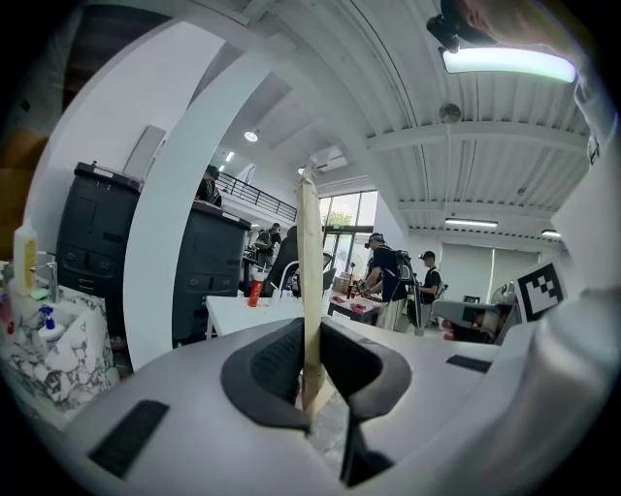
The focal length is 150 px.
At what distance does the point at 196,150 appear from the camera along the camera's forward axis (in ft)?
1.473

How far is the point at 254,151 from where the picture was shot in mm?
4899

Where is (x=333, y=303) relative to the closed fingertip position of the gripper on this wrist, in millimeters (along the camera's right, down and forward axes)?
(237, 518, 1380)

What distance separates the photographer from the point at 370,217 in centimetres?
516.5

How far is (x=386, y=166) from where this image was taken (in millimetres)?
1956

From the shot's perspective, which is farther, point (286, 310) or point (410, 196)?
point (410, 196)

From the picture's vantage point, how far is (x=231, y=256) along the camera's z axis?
966 mm

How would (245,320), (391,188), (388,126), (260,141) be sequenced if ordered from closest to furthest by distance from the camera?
1. (245,320)
2. (388,126)
3. (391,188)
4. (260,141)

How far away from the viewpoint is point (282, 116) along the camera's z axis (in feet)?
11.814

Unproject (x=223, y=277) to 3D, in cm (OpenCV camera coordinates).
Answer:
(-59.7, 19.3, 92.6)

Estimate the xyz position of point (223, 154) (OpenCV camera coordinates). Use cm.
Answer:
(-318.0, -352.5, 441.1)

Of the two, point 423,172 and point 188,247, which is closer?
point 188,247

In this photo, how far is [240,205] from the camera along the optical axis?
513.7 cm

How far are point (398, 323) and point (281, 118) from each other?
5.715 m

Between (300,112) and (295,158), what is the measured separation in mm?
2161

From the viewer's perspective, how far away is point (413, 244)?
12.505 feet

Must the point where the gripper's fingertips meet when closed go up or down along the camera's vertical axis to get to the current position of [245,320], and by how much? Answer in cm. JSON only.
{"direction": "down", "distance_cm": 30.0}

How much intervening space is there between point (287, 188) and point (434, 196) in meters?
5.762

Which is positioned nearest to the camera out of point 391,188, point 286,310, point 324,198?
point 286,310

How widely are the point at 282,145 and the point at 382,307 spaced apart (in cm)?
602.2

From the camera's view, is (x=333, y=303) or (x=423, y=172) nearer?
(x=333, y=303)

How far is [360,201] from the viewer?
5511 mm

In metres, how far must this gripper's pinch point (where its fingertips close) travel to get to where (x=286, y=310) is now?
0.988

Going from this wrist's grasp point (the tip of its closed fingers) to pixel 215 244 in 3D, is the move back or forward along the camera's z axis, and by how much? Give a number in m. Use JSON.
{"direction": "forward", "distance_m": 0.738}

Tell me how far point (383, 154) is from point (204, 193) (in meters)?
2.494

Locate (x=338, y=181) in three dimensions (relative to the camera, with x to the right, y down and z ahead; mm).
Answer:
(1129, -2750, 5551)

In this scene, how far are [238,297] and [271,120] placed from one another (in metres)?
5.434
